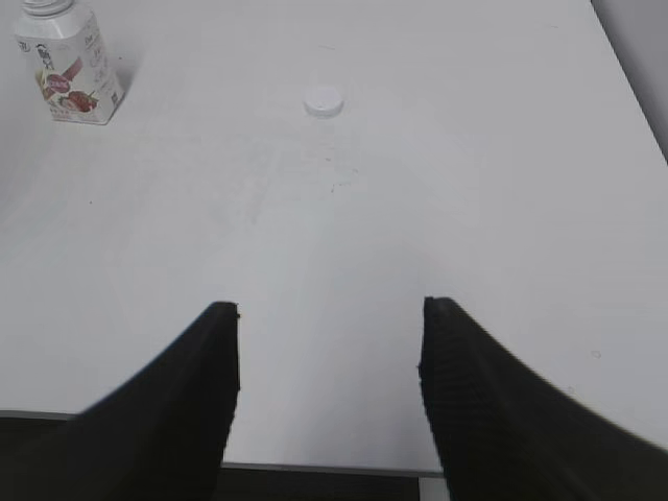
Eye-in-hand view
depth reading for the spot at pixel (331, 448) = 13.0 in.
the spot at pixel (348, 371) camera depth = 14.2 in.
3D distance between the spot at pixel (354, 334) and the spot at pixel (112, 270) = 7.8 in.
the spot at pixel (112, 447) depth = 2.6 in.
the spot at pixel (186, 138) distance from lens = 19.6 in.
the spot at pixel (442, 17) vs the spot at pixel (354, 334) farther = The spot at pixel (442, 17).
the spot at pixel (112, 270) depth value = 16.0 in.
